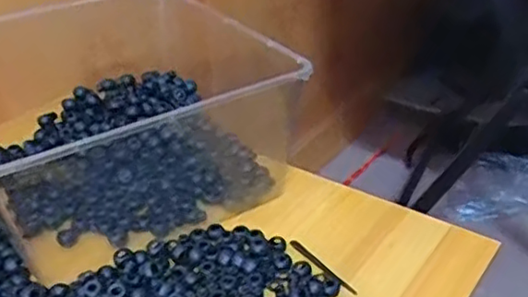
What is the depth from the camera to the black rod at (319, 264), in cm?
57.9
